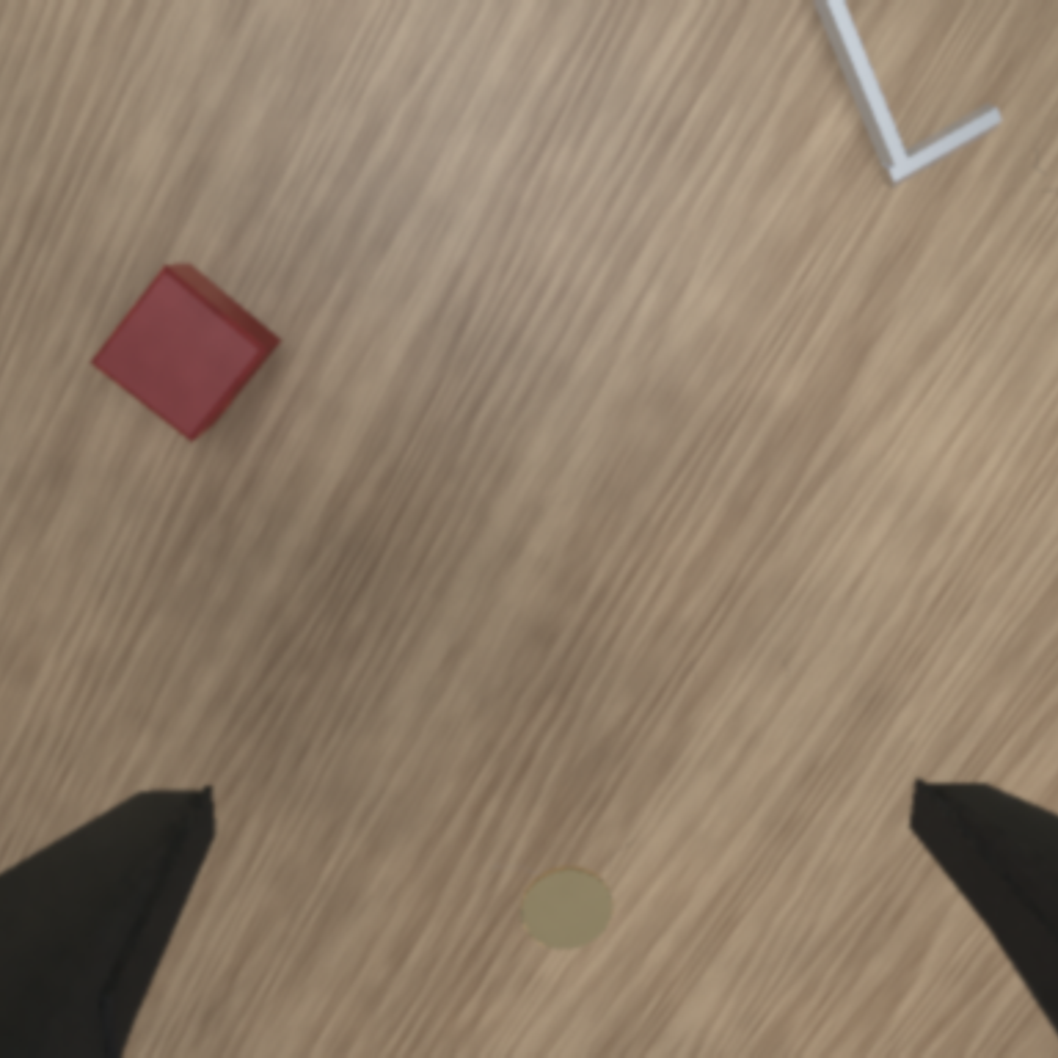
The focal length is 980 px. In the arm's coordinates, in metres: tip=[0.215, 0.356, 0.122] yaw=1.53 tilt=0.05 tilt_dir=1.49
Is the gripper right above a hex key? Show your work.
Hex key: at (877, 108)
Spot straight below the gripper: (479, 492)
Gap right in the image ≈ 0.086 m
Gap up in the image ≈ 0.086 m
Image right, in the arm's axes = (cos(yaw), sin(yaw)) = (cos(1.53), sin(1.53)) = (0.041, 0.999)
Image up, in the arm's axes = (-sin(yaw), cos(yaw)) = (-0.999, 0.041)
Move = gap right × image right + gap up × image up = 0.086 × (0.041, 0.999) + 0.086 × (-0.999, 0.041) = (-0.082, 0.089) m
Goal = tip + move = (0.215, 0.356) + (-0.082, 0.089) = (0.133, 0.445) m
Distance to move = √((-0.082)² + 0.089²) = 0.121 m
Lined up (within 0.02 m)? 0.121 ≥ 0.02, so no
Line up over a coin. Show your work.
Coin: at (566, 907)
Spot straight below the gripper: (479, 492)
Gap right in the image ≈ 0.024 m
Gap up in the image ≈ -0.115 m
Image right, in the arm's axes = (cos(yaw), sin(yaw)) = (cos(1.53), sin(1.53)) = (0.041, 0.999)
Image up, in the arm's axes = (-sin(yaw), cos(yaw)) = (-0.999, 0.041)
Move = gap right × image right + gap up × image up = 0.024 × (0.041, 0.999) + (-0.115) × (-0.999, 0.041) = (0.116, 0.019) m
Goal = tip + move = (0.215, 0.356) + (0.116, 0.019) = (0.331, 0.375) m
Distance to move = √(0.116² + 0.019²) = 0.118 m
Lined up before moving (within 0.02 m)? 0.118 ≥ 0.02, so no
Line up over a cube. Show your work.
Cube: at (185, 351)
Spot straight below the gripper: (479, 492)
Gap right in the image ≈ -0.061 m
Gap up in the image ≈ 0.036 m
Image right, in the arm's axes = (cos(yaw), sin(yaw)) = (cos(1.53), sin(1.53)) = (0.041, 0.999)
Image up, in the arm's axes = (-sin(yaw), cos(yaw)) = (-0.999, 0.041)
Move = gap right × image right + gap up × image up = -0.061 × (0.041, 0.999) + 0.036 × (-0.999, 0.041) = (-0.038, -0.059) m
Goal = tip + move = (0.215, 0.356) + (-0.038, -0.059) = (0.177, 0.297) m
Distance to move = √((-0.038)² + (-0.059)²) = 0.070 m
Lined up before moving (within 0.02 m)? 0.070 ≥ 0.02, so no
